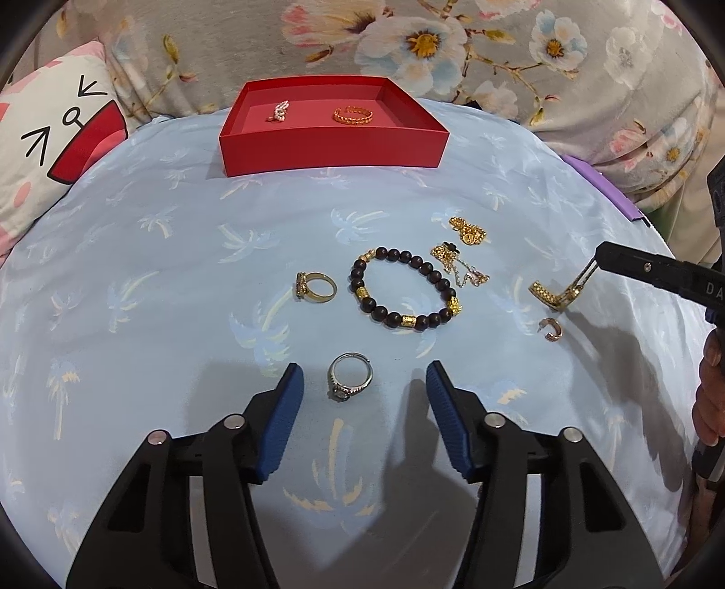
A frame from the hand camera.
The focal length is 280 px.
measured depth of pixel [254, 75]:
0.376m
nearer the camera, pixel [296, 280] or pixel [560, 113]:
Pixel [296, 280]
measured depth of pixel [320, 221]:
0.203m
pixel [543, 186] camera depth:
0.333m
